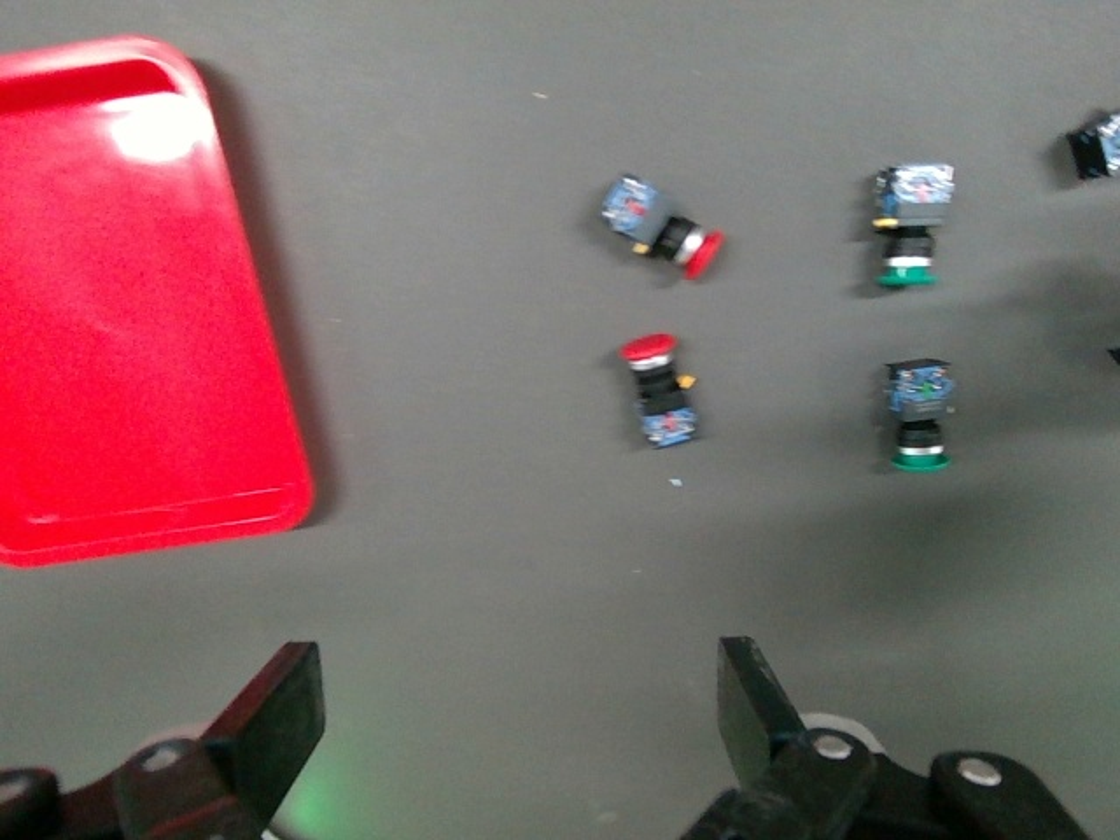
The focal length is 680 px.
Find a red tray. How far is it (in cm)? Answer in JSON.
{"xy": [149, 436], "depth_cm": 51.0}
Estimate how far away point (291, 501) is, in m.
0.502
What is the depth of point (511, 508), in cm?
52.3
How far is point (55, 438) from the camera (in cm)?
51.1
